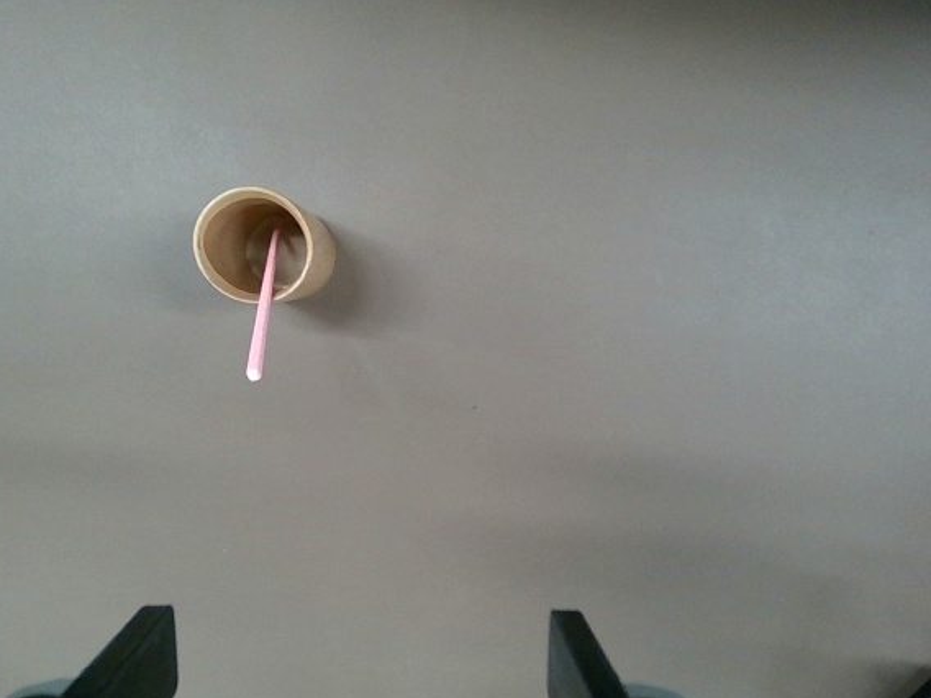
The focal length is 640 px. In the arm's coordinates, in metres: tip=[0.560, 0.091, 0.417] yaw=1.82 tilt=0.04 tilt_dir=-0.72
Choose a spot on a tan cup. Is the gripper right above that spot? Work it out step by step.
Tan cup: at (236, 220)
Spot straight below the gripper: (409, 396)
Offset right in the image ≈ -0.128 m
Offset up in the image ≈ 0.148 m
Image right, in the arm's axes = (cos(yaw), sin(yaw)) = (cos(1.82), sin(1.82)) = (-0.247, 0.969)
Image up, in the arm's axes = (-sin(yaw), cos(yaw)) = (-0.969, -0.247)
Move = offset right × image right + offset up × image up = -0.128 × (-0.247, 0.969) + 0.148 × (-0.969, -0.247) = (-0.112, -0.161) m
Goal = tip + move = (0.560, 0.091) + (-0.112, -0.161) = (0.448, -0.070) m
Distance to move = √((-0.112)² + (-0.161)²) = 0.196 m
Lined up (within 0.02 m)? 0.196 ≥ 0.02, so no
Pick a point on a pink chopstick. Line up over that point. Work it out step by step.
Pink chopstick: at (254, 366)
Spot straight below the gripper: (409, 396)
Offset right in the image ≈ -0.095 m
Offset up in the image ≈ 0.045 m
Image right, in the arm's axes = (cos(yaw), sin(yaw)) = (cos(1.82), sin(1.82)) = (-0.247, 0.969)
Image up, in the arm's axes = (-sin(yaw), cos(yaw)) = (-0.969, -0.247)
Move = offset right × image right + offset up × image up = -0.095 × (-0.247, 0.969) + 0.045 × (-0.969, -0.247) = (-0.020, -0.103) m
Goal = tip + move = (0.560, 0.091) + (-0.020, -0.103) = (0.540, -0.012) m
Distance to move = √((-0.020)² + (-0.103)²) = 0.105 m
Lined up before the move (within 0.02 m)? 0.105 ≥ 0.02, so no
